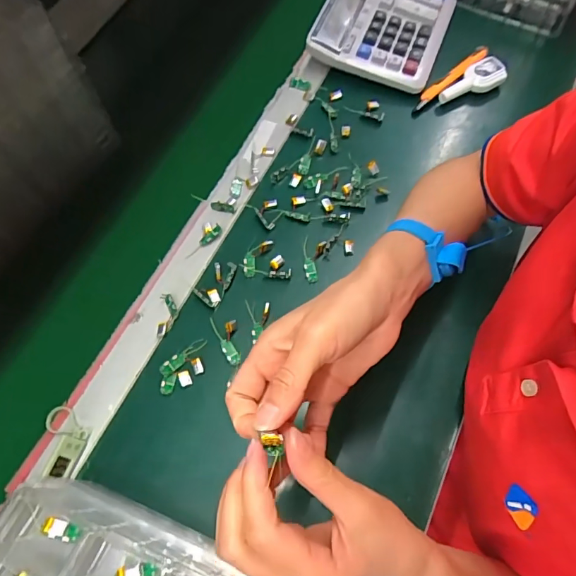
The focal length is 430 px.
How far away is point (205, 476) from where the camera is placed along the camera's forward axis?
37.7 centimetres

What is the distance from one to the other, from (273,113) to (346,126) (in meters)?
0.094

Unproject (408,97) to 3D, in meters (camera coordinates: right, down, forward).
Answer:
(0.149, -0.228, 0.557)

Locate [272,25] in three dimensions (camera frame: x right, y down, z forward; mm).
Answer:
(-24, -467, 861)

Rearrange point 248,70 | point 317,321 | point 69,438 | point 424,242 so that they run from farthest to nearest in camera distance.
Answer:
point 248,70 → point 69,438 → point 424,242 → point 317,321

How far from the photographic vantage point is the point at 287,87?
591 mm

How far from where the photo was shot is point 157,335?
1.443 feet

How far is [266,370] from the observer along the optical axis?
254 mm

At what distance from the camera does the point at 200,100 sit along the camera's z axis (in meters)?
1.014

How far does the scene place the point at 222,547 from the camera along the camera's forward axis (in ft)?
0.671

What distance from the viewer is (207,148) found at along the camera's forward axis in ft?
2.212

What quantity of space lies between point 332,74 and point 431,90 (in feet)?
0.416

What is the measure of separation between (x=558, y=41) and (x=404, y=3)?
23.3 centimetres

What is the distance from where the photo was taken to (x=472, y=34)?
2.022ft

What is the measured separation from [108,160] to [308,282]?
1.056 feet

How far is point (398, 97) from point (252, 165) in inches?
7.94

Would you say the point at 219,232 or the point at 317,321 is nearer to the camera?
the point at 317,321

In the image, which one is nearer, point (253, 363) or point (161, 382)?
point (253, 363)

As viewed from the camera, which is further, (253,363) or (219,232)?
(219,232)

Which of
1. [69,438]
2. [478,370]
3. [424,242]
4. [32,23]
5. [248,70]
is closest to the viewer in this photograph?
[424,242]

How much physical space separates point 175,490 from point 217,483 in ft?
0.119

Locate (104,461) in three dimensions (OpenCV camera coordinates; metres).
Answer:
(-0.167, 0.160, 0.385)

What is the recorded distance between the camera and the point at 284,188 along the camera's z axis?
0.526m
